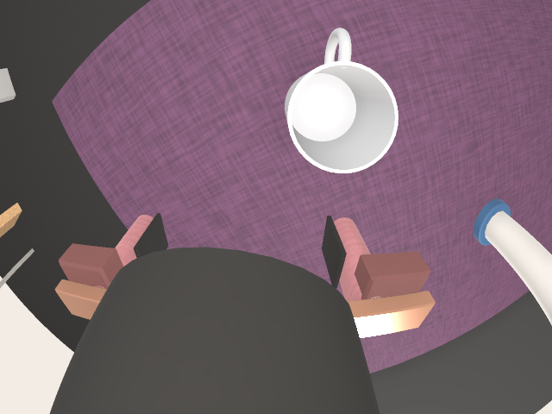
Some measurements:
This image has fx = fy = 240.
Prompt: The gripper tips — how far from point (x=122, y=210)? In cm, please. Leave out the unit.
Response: 32

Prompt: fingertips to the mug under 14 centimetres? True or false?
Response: False.

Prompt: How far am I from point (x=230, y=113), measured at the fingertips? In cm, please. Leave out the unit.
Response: 20

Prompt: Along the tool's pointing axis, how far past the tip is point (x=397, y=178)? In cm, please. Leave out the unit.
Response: 19

